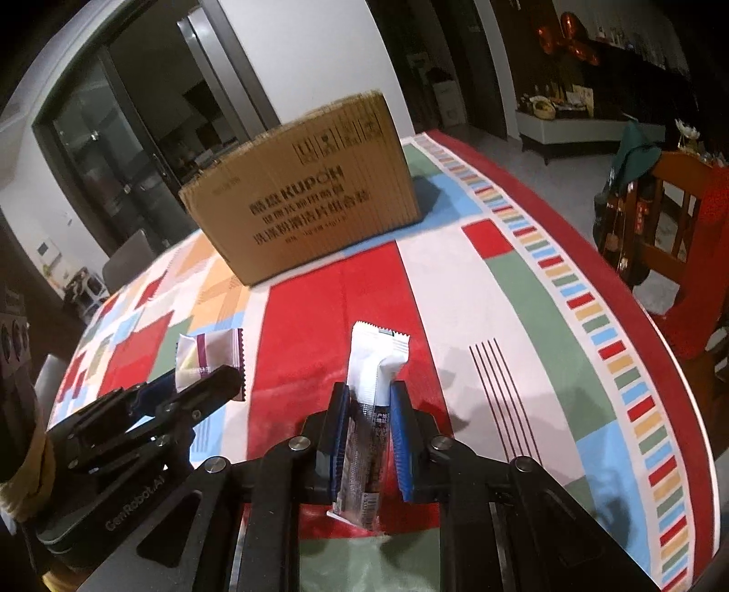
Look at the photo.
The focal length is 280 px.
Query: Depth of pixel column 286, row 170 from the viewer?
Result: around 24 cm
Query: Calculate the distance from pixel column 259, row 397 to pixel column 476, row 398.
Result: around 18 cm
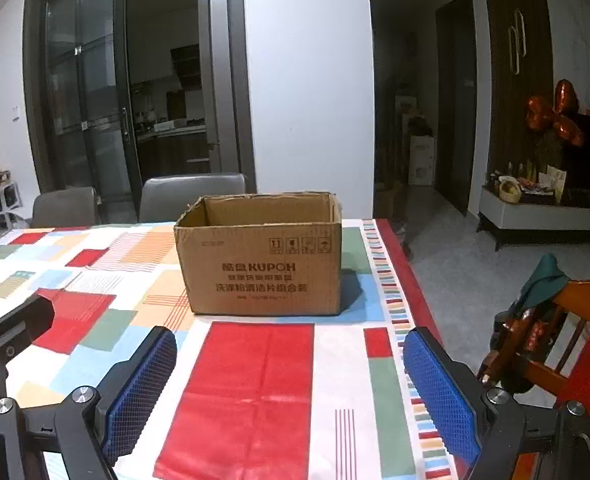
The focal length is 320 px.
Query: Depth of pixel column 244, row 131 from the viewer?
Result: around 149 cm
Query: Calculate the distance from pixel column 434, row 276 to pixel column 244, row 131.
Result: around 140 cm
